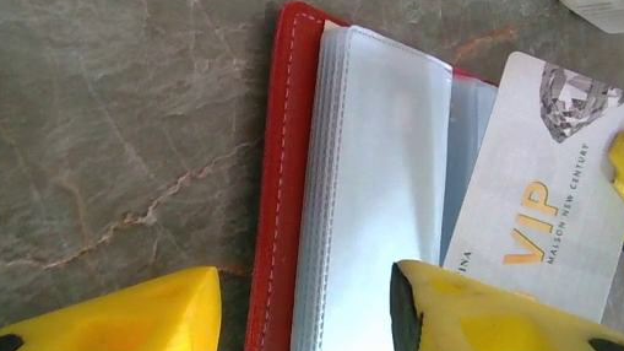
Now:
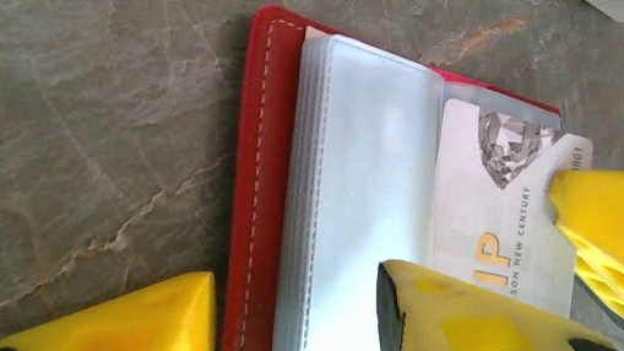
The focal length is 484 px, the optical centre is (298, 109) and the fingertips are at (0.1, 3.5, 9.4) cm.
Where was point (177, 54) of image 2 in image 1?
[200, 54]
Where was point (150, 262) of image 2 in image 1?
[176, 235]
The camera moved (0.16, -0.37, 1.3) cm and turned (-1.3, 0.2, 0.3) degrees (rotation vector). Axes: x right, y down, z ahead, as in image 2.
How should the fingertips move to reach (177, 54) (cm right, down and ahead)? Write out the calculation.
Match in image 1: (200, 54)
Lens distortion: small
Without the rotation = (200, 54) rotated by (1.3, -0.2, -0.3) degrees = (198, 43)
Shift in x = 198 − 177 = 21 px
Pixels from centre = 198 − 298 = -100 px
Depth = (focal length × move right − pixels from centre × move ahead) / shift = (484 × 0.16 − (-100) × 1.3) / 21 = (77.44 − (-130)) / 21 = 207.44 / 21 = 9.9 cm
Right of the camera = (x − centre x) × depth / focal length = (177 − 298) × 9.9 / 484 = -2.5 cm
Down from the camera = (y − centre y) × depth / focal length = (54 − 109) × 9.9 / 484 = -1.1 cm
Offset = (right, down, depth) − fingertips = (-2.5, -1.1, 9.9) − (0.1, 3.5, 9.4) = (-2.6, -4.6, 0.5) cm
Would the fingertips close on that exact spot? no
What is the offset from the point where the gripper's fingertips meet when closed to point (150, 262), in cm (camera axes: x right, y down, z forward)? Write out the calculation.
Match in image 1: (176, 235)
Lens distortion: small
Without the rotation = (176, 235) rotated by (1.3, -0.2, -0.3) degrees = (176, 224)
Shift in y = 224 − 262 = -38 px
Pixels from centre = 224 − 109 = 115 px
Depth = (focal length × move down − pixels from centre × move ahead) / shift = (484 × (-0.37) − 115 × 1.3) / (-38) = (-179.08 − 149.5) / (-38) = -328.58 / (-38) = 8.6 cm
Right of the camera = (x − centre x) × depth / focal length = (150 − 298) × 8.6 / 484 = -2.6 cm
Down from the camera = (y − centre y) × depth / focal length = (262 − 109) × 8.6 / 484 = 2.7 cm
Offset = (right, down, depth) − fingertips = (-2.6, 2.7, 8.6) − (0.1, 3.5, 9.4) = (-2.7, -0.8, -0.8) cm
Would the fingertips close on that exact spot? maybe
